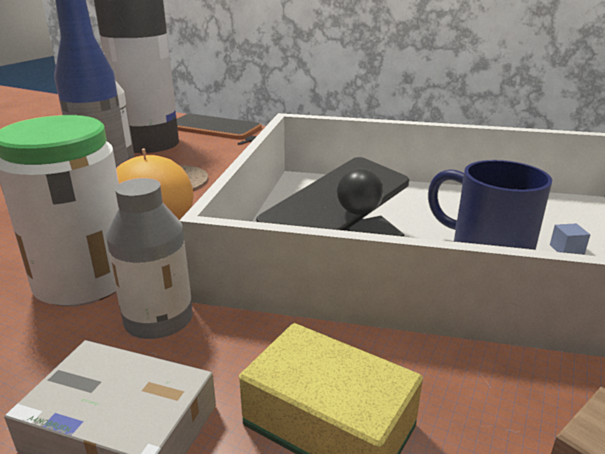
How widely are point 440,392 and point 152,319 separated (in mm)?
207

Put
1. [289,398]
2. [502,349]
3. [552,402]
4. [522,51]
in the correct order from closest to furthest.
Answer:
[289,398] → [552,402] → [502,349] → [522,51]

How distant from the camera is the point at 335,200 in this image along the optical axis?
47.8 cm

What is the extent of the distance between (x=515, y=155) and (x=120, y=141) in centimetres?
45.0

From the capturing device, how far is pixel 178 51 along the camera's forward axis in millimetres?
1288

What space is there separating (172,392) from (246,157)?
27.1 cm

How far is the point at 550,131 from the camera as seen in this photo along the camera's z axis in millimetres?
592

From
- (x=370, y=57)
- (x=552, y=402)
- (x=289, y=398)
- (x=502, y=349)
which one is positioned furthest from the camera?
(x=370, y=57)

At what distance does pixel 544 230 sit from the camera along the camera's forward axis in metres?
0.536

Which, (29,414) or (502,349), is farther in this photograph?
(502,349)

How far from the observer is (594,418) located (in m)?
0.260

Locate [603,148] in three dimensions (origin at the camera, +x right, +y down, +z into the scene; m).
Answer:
(0.335, -0.087, 0.585)

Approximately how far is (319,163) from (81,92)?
0.932 feet

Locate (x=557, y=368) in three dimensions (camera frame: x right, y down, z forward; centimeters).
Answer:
(17.6, 9.7, 36.3)

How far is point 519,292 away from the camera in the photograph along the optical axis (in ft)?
1.193

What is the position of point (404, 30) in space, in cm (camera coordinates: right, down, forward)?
(20.1, -38.5, 103.1)

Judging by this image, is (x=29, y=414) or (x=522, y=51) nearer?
(x=29, y=414)

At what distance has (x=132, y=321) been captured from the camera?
0.385 m

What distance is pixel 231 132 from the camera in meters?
0.806

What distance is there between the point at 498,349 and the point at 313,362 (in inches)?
6.02

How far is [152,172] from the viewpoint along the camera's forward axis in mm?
490

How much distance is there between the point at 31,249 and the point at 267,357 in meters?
0.211
